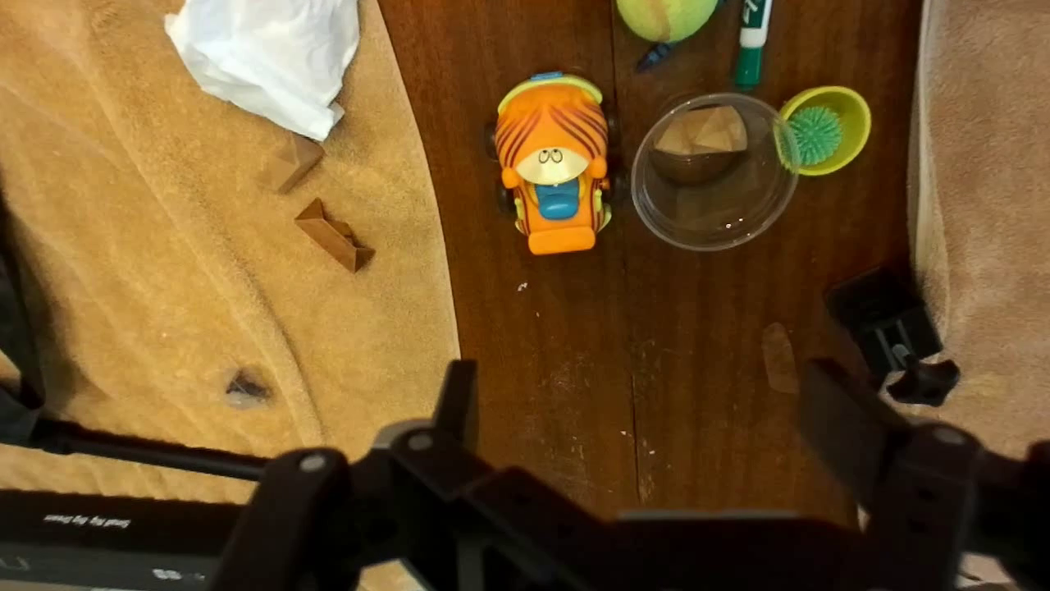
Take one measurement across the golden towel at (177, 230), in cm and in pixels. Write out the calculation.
Actual span ≈ 37.0 cm
Endpoints: (13, 230), (442, 230)
Span in the image = 442 - 13 = 429 px
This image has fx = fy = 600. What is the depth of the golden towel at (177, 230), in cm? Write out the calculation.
Distance = focal length × actual span / span in the image = 600 × 37.0 / 429 = 51.7 cm
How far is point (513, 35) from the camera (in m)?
0.42
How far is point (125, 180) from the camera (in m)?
0.48
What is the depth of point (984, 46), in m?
0.39
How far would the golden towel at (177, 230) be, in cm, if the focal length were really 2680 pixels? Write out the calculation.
Distance = focal length × actual span / span in the image = 2680 × 37.0 / 429 = 231.1 cm
